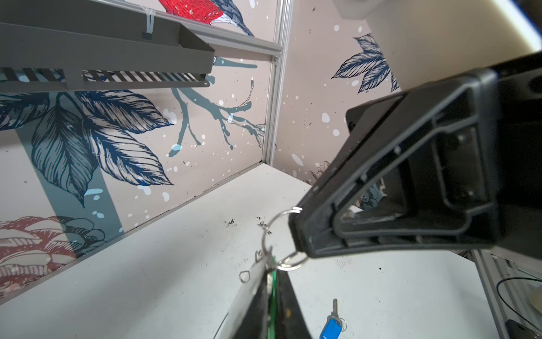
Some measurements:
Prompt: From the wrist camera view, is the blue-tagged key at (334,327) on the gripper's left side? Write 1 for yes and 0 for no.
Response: 0

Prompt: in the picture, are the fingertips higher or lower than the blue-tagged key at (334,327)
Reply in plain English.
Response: In the picture, the fingertips appear higher than the blue-tagged key at (334,327).

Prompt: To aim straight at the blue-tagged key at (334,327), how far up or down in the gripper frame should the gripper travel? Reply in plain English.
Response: Moving 11.6 inches down aligns it.

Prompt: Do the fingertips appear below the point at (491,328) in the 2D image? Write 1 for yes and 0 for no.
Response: 0.

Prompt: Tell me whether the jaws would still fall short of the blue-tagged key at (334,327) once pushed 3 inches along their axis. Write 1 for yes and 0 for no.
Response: 1

